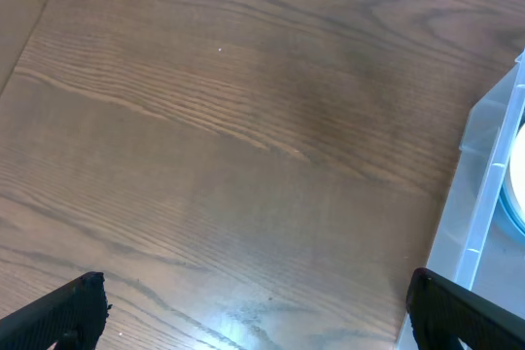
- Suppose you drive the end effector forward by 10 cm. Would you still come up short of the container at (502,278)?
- Yes
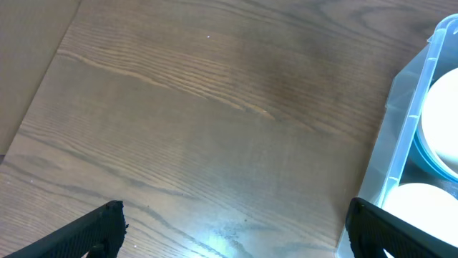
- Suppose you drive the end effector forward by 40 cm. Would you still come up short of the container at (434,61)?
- No
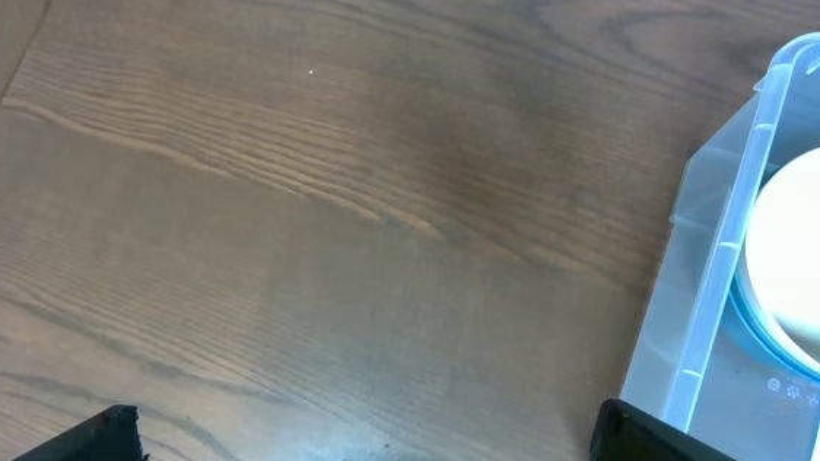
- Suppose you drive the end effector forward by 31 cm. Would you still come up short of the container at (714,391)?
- No
